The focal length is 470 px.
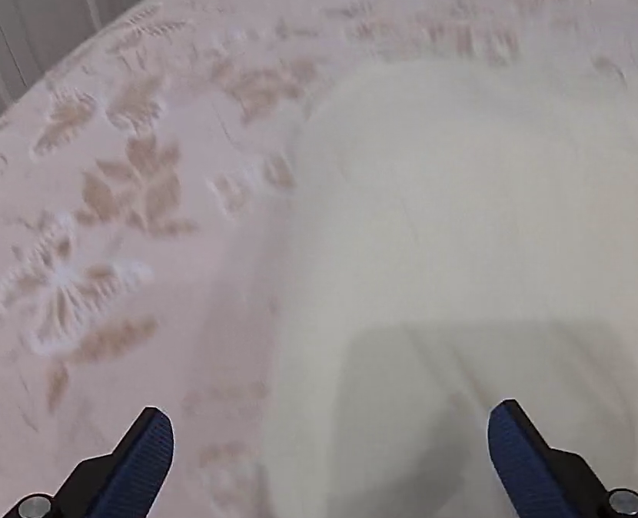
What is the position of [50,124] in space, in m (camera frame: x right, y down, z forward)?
(-0.268, -0.137, 0.406)

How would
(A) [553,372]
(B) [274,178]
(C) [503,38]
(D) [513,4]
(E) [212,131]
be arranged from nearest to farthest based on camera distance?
(A) [553,372] < (B) [274,178] < (E) [212,131] < (C) [503,38] < (D) [513,4]

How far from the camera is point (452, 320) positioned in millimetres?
152

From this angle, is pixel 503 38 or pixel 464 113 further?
pixel 503 38

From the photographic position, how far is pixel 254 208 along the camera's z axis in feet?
1.05

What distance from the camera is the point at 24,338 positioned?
0.848 ft

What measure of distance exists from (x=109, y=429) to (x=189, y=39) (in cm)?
44.4

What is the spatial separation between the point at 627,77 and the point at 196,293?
1.708ft

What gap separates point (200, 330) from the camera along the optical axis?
0.859 ft

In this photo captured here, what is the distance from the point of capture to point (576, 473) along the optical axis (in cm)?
7.3

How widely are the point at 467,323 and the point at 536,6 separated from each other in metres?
0.63

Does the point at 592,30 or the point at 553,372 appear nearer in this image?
the point at 553,372

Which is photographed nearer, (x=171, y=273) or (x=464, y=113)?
(x=464, y=113)

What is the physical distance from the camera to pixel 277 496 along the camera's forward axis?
20.2cm

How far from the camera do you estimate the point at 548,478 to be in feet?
0.24

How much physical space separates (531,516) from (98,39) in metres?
0.66

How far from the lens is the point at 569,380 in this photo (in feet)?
0.43

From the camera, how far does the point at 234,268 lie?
0.29 m

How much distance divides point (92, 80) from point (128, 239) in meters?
0.26

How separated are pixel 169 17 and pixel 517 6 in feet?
1.56

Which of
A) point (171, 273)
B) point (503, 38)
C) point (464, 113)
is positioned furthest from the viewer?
point (503, 38)

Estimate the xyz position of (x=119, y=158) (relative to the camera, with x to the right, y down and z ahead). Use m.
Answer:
(-0.165, -0.084, 0.363)

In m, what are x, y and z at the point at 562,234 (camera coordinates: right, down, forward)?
(0.089, -0.010, 0.159)
